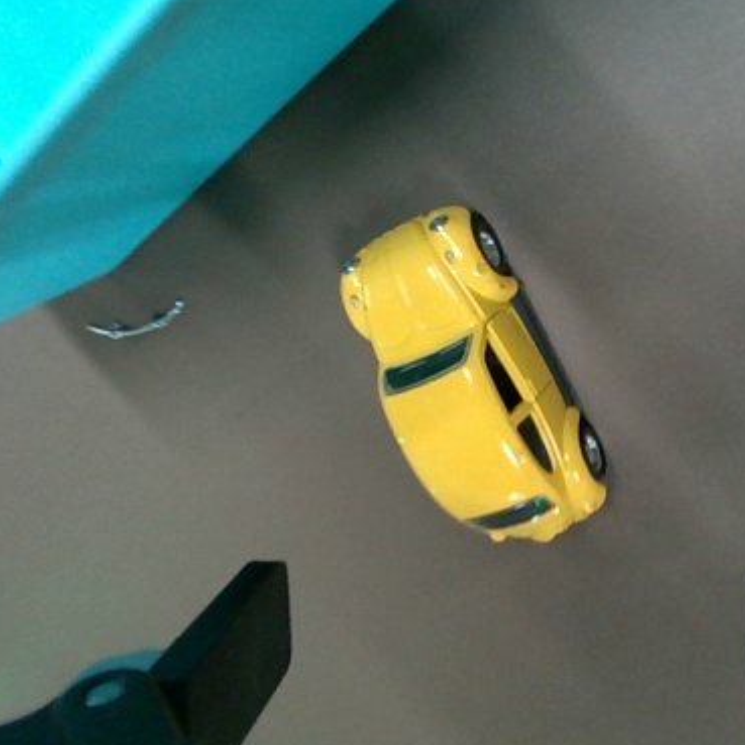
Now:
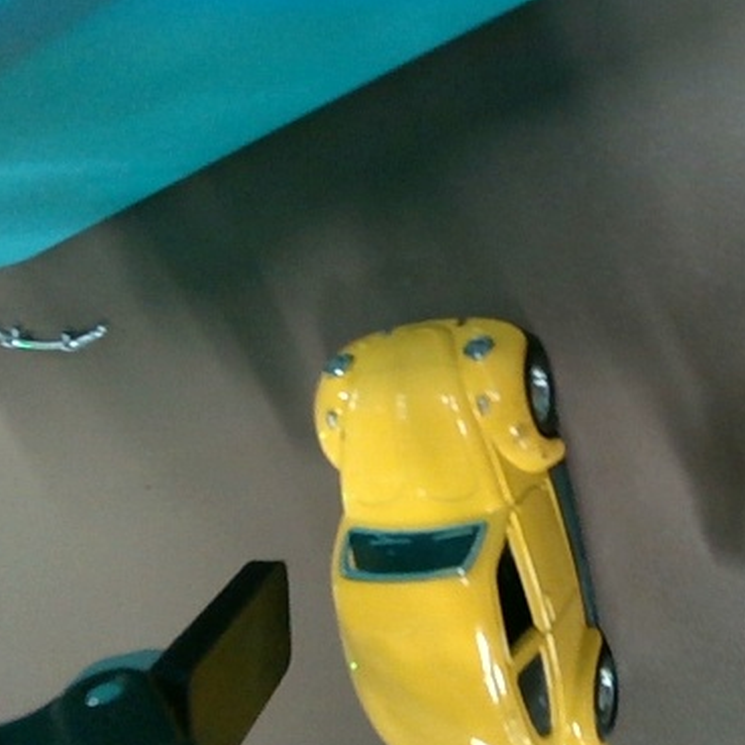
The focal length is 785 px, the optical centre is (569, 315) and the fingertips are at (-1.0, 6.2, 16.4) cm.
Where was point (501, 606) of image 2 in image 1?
[493, 382]
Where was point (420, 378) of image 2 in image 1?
[405, 253]
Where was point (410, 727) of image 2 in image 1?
[452, 481]
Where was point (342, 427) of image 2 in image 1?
[363, 304]
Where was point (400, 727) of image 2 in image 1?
[445, 484]
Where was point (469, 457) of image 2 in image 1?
[449, 294]
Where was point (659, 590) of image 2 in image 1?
[618, 384]
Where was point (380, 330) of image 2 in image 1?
[374, 238]
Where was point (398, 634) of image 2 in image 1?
[429, 417]
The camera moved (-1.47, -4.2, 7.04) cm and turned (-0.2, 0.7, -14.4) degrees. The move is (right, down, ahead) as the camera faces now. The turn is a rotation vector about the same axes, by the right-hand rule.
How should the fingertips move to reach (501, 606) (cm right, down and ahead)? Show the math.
Match in image 1: (493, 382)
Lens distortion: small
Corrected for the turn = (493, 382) rotated by (0.2, -0.7, 14.4) degrees = (469, 357)
Disparity in y = 357 - 606 = -249 px
Pixels from centre = 357 - 315 = 42 px
Depth = (focal length * move down - pixels from centre * move ahead) / disparity = (785 * (-4.2) - 42 * 7.04) / (-249) = (-3297 - 295.68) / (-249) = -3592.68 / (-249) = 14.4 cm
Right of the camera = (x - centre x) * depth / focal length = (501 - 569) * 14.4 / 785 = -1.2 cm
Down from the camera = (y - centre y) * depth / focal length = (606 - 315) * 14.4 / 785 = 5.3 cm
From the fingertips = (right, down, depth) - fingertips = (-1.2, 5.3, 14.4) - (-1.0, 6.2, 16.4) = (-0.2, -0.9, -2.0) cm
Between the fingers? yes
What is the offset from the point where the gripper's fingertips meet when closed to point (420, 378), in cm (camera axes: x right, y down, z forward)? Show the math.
Match in image 1: (405, 253)
Lens distortion: small
Corrected for the turn = (405, 253) rotated by (0.2, -0.7, 14.4) degrees = (416, 210)
Disparity in y = 210 - 378 = -168 px
Pixels from centre = 210 - 315 = -105 px
Depth = (focal length * move down - pixels from centre * move ahead) / disparity = (785 * (-4.2) - (-105) * 7.04) / (-168) = (-3297 - (-739.2)) / (-168) = -2557.8 / (-168) = 15.2 cm
Right of the camera = (x - centre x) * depth / focal length = (420 - 569) * 15.2 / 785 = -2.9 cm
Down from the camera = (y - centre y) * depth / focal length = (378 - 315) * 15.2 / 785 = 1.2 cm
From the fingertips = (right, down, depth) - fingertips = (-2.9, 1.2, 15.2) - (-1.0, 6.2, 16.4) = (-1.9, -5.0, -1.2) cm
Between the fingers? no
